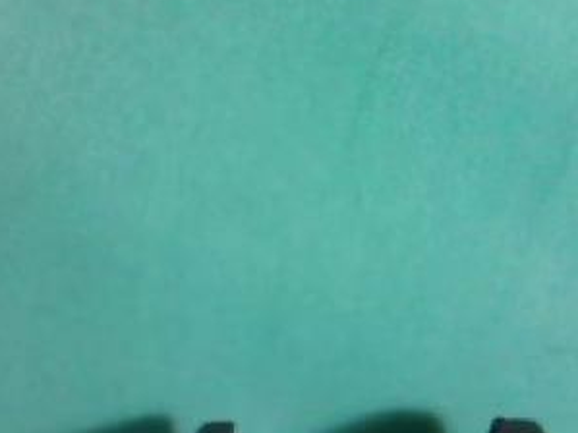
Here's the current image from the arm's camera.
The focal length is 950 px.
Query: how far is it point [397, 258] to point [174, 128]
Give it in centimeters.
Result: 3.6 centimeters
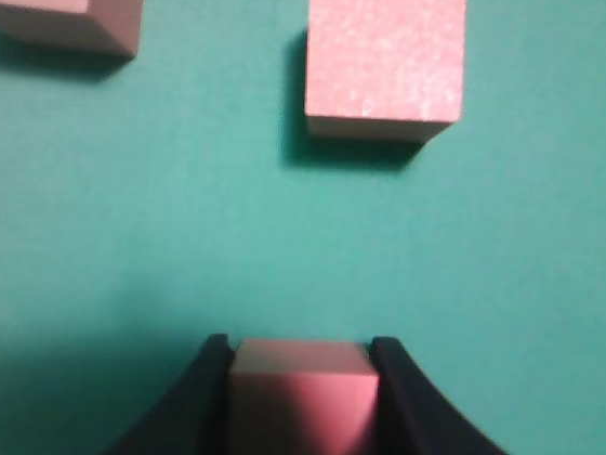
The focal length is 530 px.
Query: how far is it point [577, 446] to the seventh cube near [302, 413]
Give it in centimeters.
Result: 8.6 centimeters
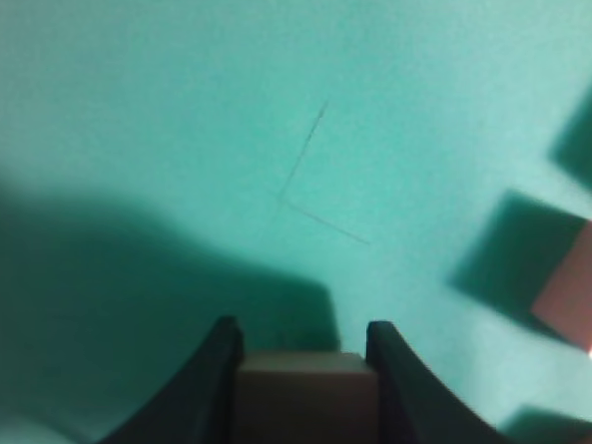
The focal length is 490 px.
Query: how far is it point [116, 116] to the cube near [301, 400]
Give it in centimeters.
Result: 8.8 centimeters
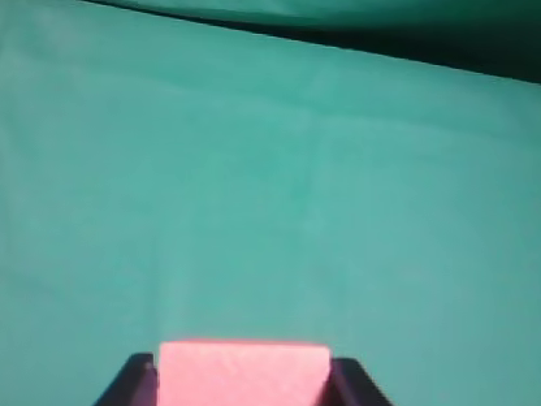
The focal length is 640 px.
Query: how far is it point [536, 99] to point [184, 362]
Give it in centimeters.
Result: 39.4 centimeters
